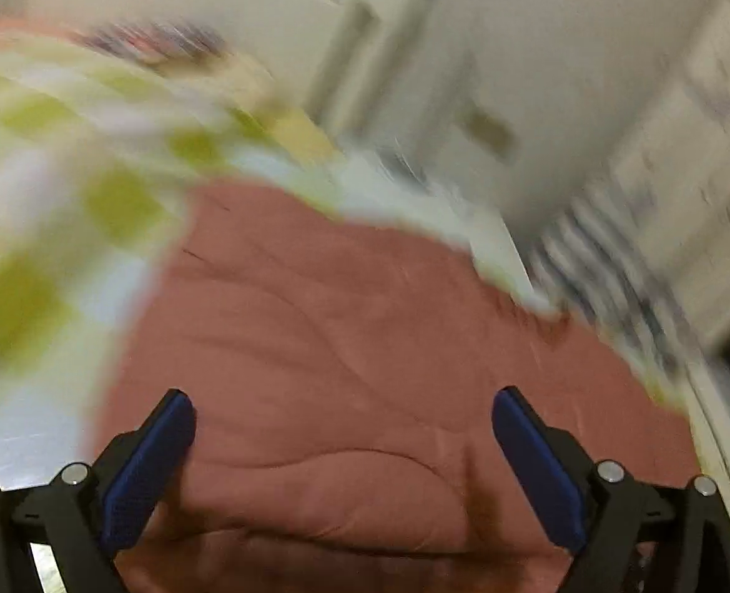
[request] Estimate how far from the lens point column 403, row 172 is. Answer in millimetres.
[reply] About 1023 mm.
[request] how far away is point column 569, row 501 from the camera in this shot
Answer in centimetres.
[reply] 6.7 cm from the camera.
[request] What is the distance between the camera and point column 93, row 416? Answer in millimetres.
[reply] The depth is 146 mm.
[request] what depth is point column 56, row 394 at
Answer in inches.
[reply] The depth is 5.5 in.
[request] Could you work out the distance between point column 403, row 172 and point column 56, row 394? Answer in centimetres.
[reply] It's about 99.9 cm.
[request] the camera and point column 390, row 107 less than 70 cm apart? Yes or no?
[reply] No.
